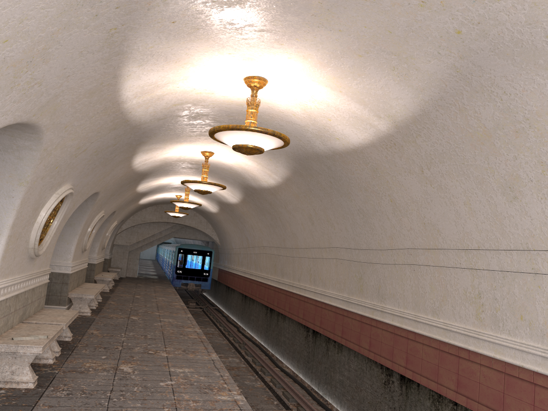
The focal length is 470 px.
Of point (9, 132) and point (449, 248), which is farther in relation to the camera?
point (449, 248)

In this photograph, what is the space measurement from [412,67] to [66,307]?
391 inches

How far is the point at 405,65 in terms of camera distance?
4.58 meters

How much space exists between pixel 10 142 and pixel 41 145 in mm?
301

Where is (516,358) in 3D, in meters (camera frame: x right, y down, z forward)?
(2.57, 1.62, 5.02)

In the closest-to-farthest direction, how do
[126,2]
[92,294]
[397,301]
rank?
[126,2] < [397,301] < [92,294]

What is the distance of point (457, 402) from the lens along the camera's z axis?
5849 mm

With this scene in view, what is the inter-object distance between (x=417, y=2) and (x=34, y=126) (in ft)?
11.8

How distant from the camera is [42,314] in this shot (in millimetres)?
7968

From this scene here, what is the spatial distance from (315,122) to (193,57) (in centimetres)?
235

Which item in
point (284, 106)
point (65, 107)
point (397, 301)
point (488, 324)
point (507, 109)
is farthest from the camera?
point (397, 301)

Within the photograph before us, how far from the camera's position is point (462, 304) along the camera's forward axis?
5953 millimetres

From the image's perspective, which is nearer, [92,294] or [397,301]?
[397,301]

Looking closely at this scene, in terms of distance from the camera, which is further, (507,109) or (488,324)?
(488,324)

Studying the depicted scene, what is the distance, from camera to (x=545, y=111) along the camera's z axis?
392 cm

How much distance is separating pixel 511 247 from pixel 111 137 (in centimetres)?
545

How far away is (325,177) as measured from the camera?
8.48 metres

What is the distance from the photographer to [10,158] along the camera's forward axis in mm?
5170

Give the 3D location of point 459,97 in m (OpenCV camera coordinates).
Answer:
(1.77, -1.03, 4.53)

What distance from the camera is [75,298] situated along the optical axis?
37.5 ft

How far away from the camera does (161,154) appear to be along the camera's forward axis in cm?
1034

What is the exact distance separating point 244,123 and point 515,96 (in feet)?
15.3

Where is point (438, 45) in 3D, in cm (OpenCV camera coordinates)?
(142, -138, 410)
